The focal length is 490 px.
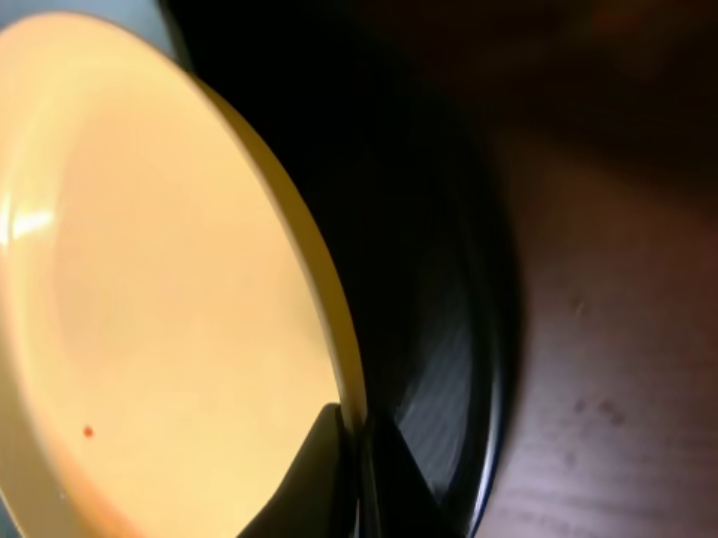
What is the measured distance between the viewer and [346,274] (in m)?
0.213

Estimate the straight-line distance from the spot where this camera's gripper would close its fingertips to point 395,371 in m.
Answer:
0.114

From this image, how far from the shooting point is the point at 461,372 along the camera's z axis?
7.55 inches

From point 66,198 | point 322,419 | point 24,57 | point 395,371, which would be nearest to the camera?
point 322,419

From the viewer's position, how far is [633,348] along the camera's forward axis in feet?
0.547

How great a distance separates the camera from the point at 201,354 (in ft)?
0.469

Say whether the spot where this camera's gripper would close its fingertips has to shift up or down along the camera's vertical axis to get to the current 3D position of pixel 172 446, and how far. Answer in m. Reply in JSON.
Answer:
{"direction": "down", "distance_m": 0.022}

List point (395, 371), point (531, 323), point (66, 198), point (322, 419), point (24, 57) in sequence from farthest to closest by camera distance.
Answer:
1. point (395, 371)
2. point (531, 323)
3. point (66, 198)
4. point (24, 57)
5. point (322, 419)

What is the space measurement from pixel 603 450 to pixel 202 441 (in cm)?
13.9

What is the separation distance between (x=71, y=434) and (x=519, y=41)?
21.7 centimetres

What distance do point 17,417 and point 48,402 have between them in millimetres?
15

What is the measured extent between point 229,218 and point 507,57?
0.384ft

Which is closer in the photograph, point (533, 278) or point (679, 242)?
point (679, 242)

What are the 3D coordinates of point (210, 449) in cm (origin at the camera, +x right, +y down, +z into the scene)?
(-4.5, 5.4, 14.5)

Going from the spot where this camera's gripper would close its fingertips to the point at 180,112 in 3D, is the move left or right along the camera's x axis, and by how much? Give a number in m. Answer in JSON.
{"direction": "left", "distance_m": 0.045}

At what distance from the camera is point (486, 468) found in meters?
0.192

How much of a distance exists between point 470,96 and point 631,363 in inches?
4.38

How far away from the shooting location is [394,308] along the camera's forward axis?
0.203 metres

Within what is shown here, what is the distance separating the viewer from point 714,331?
0.509 feet

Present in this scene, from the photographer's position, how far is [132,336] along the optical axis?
15.7 centimetres

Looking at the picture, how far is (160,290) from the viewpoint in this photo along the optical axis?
147mm

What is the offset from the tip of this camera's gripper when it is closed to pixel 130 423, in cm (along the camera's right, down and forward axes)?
(-7.5, 1.8, 6.7)

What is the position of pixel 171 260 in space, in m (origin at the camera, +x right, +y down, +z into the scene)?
(-0.056, -0.002, 0.143)

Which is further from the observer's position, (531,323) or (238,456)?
(531,323)

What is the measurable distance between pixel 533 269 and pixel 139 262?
13.5 centimetres

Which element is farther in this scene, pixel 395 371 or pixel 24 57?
pixel 395 371

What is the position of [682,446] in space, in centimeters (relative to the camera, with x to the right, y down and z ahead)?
(10.8, 5.9, 16.3)
